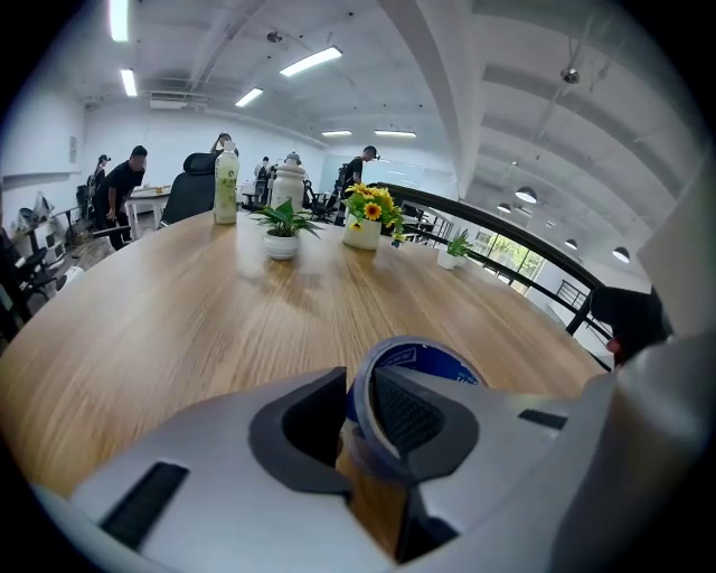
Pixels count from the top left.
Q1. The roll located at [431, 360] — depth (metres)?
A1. 0.125 m.

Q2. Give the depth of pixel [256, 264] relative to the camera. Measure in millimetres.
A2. 240 mm.

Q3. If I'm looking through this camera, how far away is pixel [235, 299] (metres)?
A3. 0.165 m.

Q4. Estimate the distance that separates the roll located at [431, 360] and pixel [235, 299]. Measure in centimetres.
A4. 20.7 cm.

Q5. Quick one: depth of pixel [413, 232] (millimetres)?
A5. 1057 mm.

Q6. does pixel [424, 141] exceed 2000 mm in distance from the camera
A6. Yep.

